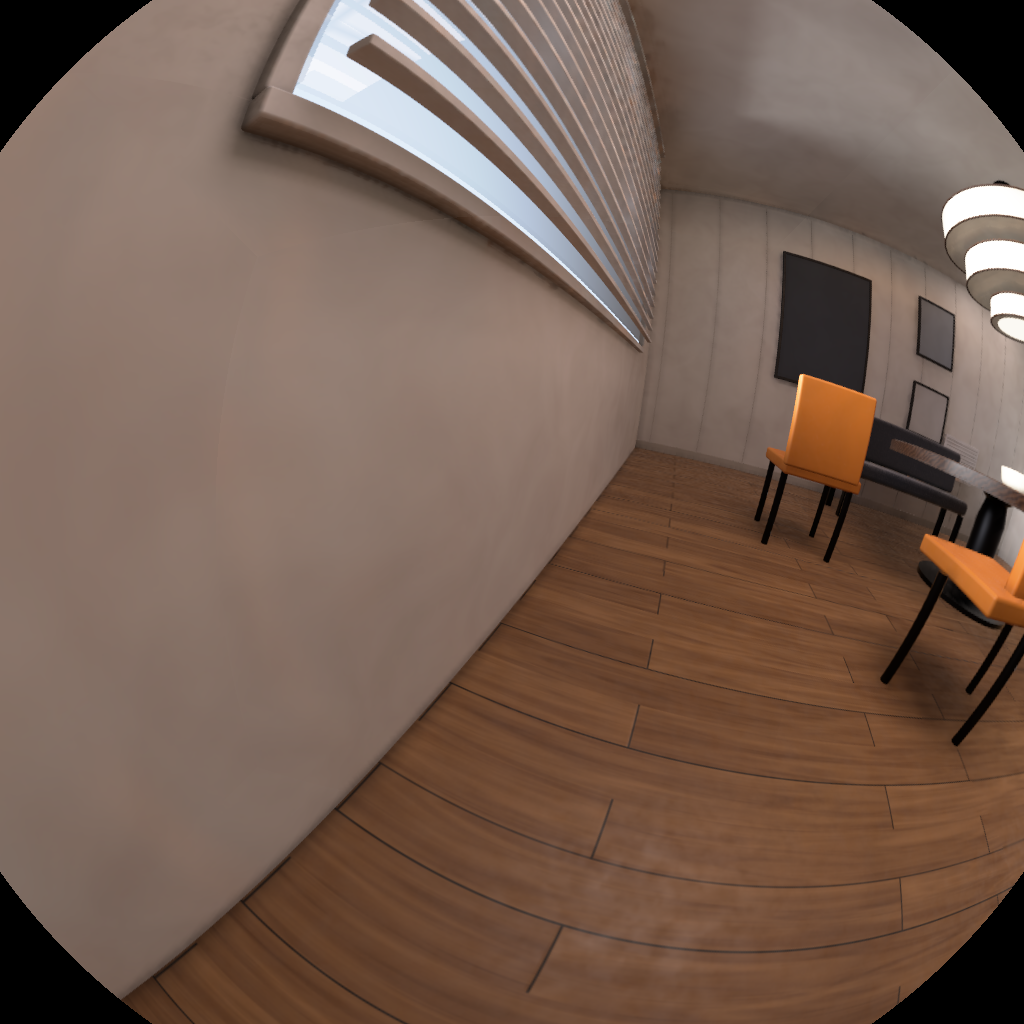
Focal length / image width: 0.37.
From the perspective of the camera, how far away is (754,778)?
0.567 m

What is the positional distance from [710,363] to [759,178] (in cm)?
206.4

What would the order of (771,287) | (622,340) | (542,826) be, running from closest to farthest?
(542,826)
(622,340)
(771,287)

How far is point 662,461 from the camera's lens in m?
3.393

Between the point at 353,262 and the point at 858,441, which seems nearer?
the point at 353,262

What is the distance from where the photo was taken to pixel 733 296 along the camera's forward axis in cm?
292.5

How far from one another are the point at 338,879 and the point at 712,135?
423.6 cm

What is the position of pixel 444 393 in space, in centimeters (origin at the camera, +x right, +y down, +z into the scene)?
(-10.9, -19.1, 58.2)

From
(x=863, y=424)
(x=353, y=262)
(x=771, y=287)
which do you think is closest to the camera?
(x=353, y=262)

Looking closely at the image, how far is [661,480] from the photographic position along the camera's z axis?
274.2cm

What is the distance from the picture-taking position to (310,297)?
0.309 m

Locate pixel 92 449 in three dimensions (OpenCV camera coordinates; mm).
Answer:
(-315, -47, 152)

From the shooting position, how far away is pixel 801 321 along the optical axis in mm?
2649

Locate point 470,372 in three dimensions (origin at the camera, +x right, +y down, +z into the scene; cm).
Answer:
(-7.4, -24.7, 63.5)

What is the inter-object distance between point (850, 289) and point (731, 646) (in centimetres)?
405.2

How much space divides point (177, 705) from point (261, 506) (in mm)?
237

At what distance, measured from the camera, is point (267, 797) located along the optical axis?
34.9 centimetres

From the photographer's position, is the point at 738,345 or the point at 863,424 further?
the point at 738,345

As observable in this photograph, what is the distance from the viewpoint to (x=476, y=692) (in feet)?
2.721

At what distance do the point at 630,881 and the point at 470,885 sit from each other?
0.890ft

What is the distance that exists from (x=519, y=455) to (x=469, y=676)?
56.8 centimetres

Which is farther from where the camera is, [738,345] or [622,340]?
[738,345]

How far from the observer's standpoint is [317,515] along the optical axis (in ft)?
1.321
